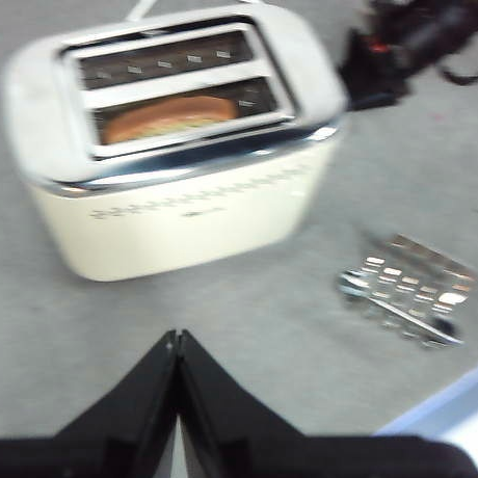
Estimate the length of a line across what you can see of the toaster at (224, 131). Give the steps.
True size ≈ 23.5 cm
Edges: (20, 170), (345, 109)
Size in the image = √((345 − 20)² + (170 − 109)²) = 331 px
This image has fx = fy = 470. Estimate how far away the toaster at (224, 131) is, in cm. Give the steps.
Distance from the camera = focal length × true size ÷ size in the image = 470 × 23.5 ÷ 331 = 33.4 cm
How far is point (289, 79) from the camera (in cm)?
35.4
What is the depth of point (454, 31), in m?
0.488
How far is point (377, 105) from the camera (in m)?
0.569
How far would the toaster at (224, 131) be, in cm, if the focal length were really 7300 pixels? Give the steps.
Distance from the camera = focal length × true size ÷ size in the image = 7300 × 23.5 ÷ 331 = 518.3 cm
